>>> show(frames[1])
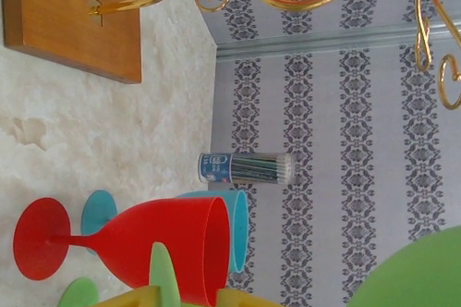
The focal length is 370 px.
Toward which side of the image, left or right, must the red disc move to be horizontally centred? Right
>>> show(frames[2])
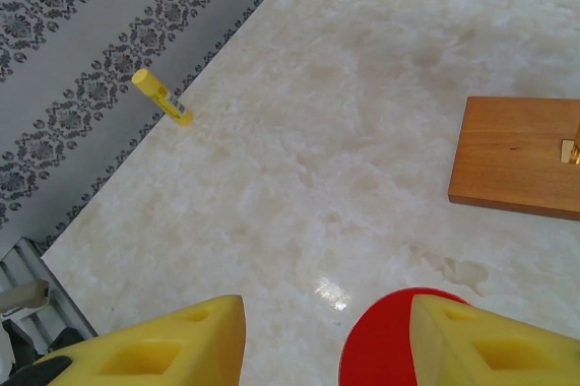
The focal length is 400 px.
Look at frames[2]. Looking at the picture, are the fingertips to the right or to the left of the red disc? Left
